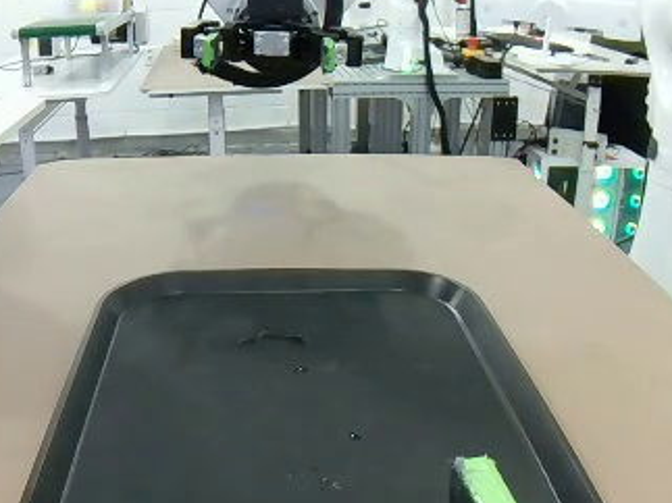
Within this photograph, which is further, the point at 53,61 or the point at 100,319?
the point at 53,61

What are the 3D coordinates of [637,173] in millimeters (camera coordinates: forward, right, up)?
(2638, 1121, 287)

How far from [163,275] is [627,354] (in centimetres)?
33.2

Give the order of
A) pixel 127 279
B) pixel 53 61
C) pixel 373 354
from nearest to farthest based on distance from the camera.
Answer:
1. pixel 373 354
2. pixel 127 279
3. pixel 53 61

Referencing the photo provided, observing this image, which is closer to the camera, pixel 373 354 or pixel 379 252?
pixel 373 354

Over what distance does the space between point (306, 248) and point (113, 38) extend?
2.22 m

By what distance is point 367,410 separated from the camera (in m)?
0.42

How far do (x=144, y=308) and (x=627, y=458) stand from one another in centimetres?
33.2

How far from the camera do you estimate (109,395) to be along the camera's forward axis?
0.42 metres

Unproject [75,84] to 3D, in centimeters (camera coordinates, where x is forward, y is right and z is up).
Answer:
(225.8, -81.5, 54.0)

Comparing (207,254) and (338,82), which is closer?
(207,254)

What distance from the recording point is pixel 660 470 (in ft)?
1.22

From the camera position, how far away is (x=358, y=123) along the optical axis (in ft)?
8.90

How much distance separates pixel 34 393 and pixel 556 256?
43.6 cm

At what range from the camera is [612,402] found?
433mm

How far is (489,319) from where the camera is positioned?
48.7cm

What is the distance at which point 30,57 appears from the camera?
2285mm

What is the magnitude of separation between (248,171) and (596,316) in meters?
0.43

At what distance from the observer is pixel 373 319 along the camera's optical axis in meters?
0.52

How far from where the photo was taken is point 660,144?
78.3 centimetres

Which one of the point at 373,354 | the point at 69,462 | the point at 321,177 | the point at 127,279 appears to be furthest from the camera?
the point at 321,177

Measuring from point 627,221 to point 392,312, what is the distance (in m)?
2.46

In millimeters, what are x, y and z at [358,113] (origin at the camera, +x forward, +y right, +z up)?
(2704, 89, 499)
